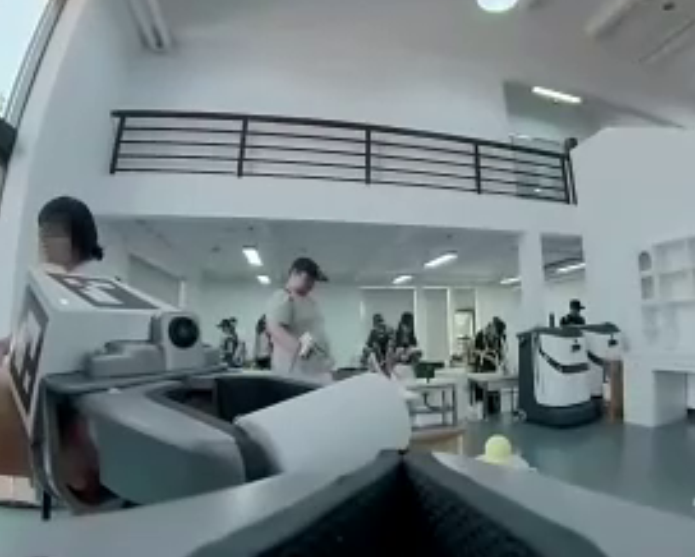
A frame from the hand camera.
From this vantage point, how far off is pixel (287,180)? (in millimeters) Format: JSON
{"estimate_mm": 4250}
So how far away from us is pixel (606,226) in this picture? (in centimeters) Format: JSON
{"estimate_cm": 404.8}
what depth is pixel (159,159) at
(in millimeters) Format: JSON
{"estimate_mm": 4148}
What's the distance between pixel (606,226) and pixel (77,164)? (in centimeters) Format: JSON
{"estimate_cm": 594.2}
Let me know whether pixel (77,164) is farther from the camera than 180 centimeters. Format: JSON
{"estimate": true}
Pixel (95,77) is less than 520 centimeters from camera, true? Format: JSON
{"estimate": true}
